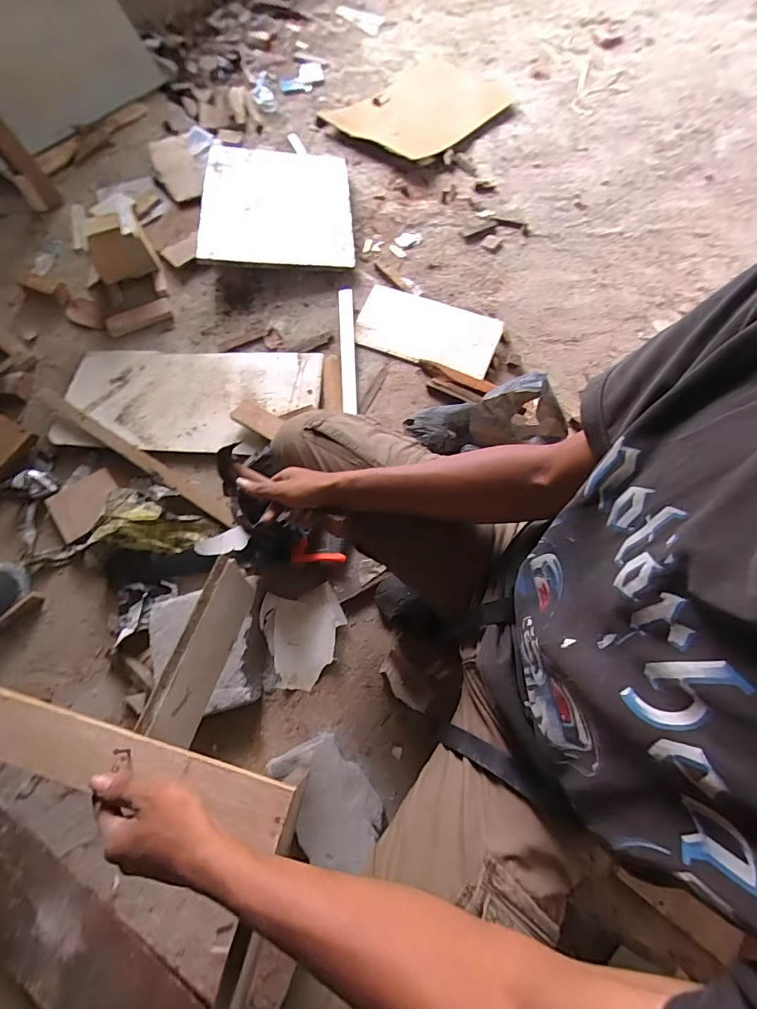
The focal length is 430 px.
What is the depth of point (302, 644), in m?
0.752
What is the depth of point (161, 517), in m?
0.782
